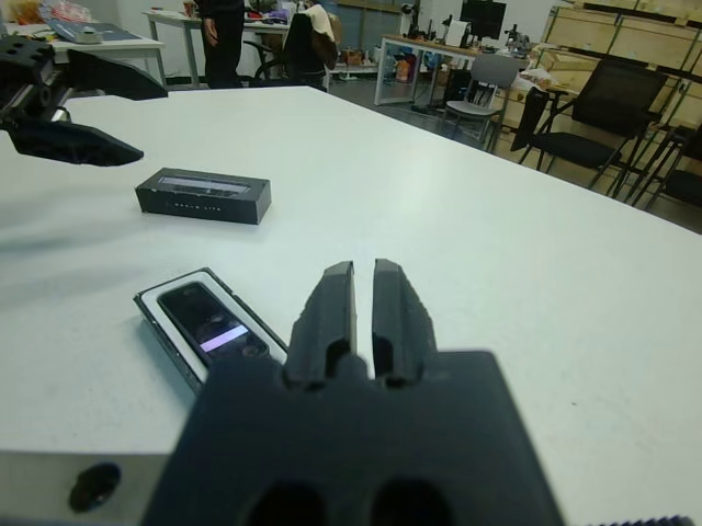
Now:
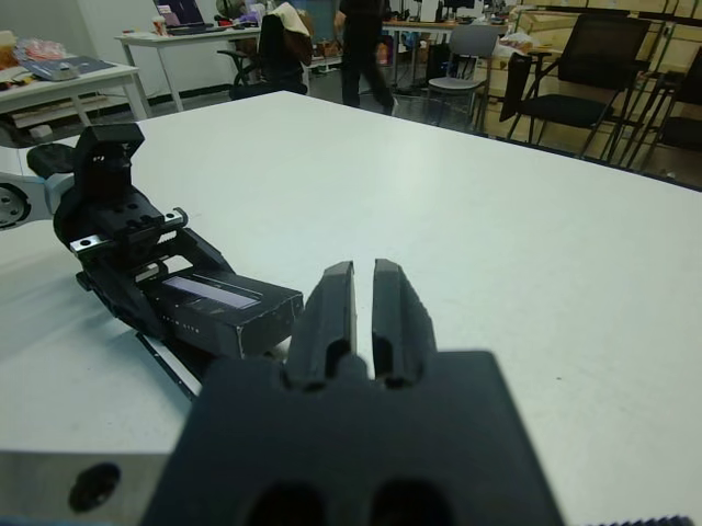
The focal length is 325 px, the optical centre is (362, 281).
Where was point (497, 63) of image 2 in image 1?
[515, 94]
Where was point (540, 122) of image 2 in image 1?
[549, 157]
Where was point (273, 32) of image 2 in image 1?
[301, 31]
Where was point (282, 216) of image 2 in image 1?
[293, 204]
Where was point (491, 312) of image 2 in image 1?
[499, 328]
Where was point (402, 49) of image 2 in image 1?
[423, 69]
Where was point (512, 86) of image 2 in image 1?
[527, 118]
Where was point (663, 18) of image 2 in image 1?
[679, 74]
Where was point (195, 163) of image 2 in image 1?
[209, 141]
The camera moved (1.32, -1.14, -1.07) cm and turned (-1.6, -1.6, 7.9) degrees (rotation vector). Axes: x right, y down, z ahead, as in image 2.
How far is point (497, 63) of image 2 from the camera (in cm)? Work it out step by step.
Match in image 1: (515, 94)
Lens distortion: small
Corrected for the turn = (515, 94) rotated by (1.6, 1.6, -7.9) degrees = (500, 59)
Parallax in y = 59 - 63 = -4 px, too small to triangulate
Estimated depth: about 233.0 cm
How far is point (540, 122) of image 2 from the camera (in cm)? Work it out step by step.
Match in image 1: (549, 157)
Lens distortion: small
Corrected for the turn = (549, 157) rotated by (1.6, 1.6, -7.9) degrees = (544, 118)
Parallax in x = 544 - 540 = 4 px, too small to triangulate
Estimated depth: about 236.7 cm
